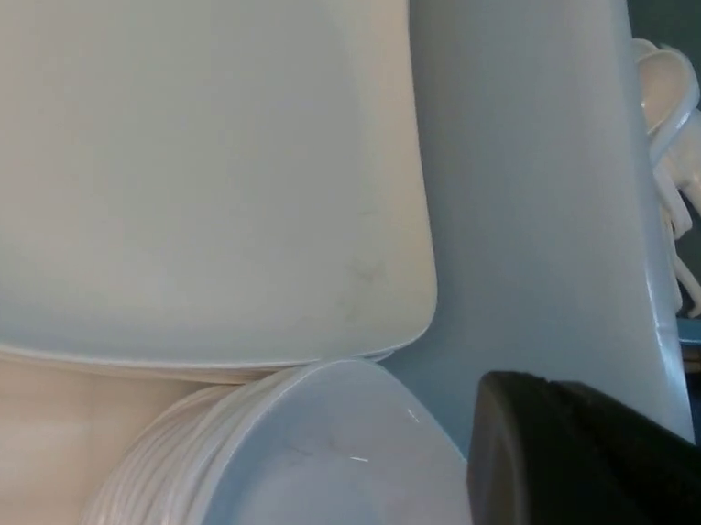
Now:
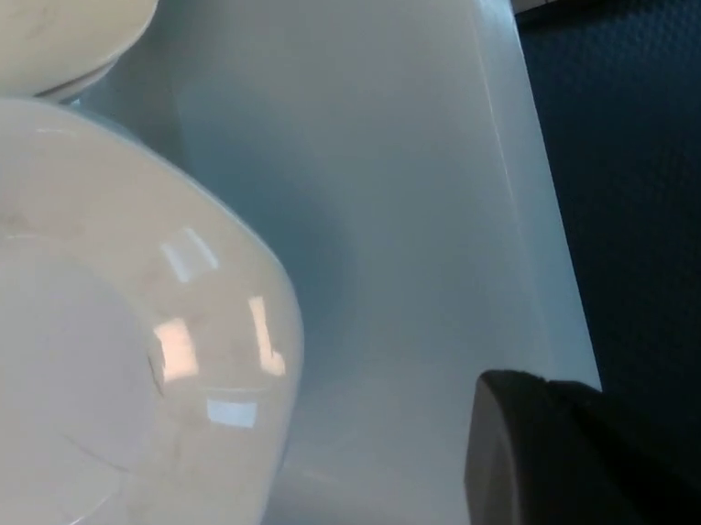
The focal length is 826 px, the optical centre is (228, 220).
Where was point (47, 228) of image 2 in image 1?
[349, 454]
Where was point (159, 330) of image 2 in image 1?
out of view
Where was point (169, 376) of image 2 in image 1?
out of view
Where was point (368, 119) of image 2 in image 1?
hidden
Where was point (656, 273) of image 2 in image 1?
out of view
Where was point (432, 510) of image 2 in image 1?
out of view
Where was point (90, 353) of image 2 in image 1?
out of view
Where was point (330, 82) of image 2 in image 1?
hidden
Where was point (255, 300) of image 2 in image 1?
out of view
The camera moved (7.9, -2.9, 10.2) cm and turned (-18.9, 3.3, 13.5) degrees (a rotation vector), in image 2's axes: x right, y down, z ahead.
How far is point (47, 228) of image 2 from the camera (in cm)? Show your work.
In image 1: (349, 454)
Lens distortion: small
With the camera's turn undone = (349, 454) rotated by (18.9, -3.3, -13.5) degrees = (315, 150)
Parallax in x = 315 - 47 = 268 px
Pixels from centre = 315 - 228 = 87 px
Depth = (focal length · move right - pixels from centre · move ahead) / parallax = (826 · 7.9 - 87 · 10.2) / 268 = (6525.4 - 887.4) / 268 = 5638 / 268 = 21.0 cm
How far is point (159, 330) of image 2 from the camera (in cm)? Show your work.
In image 1: out of view, so can't triangulate
Estimated depth ≈ 22.4 cm
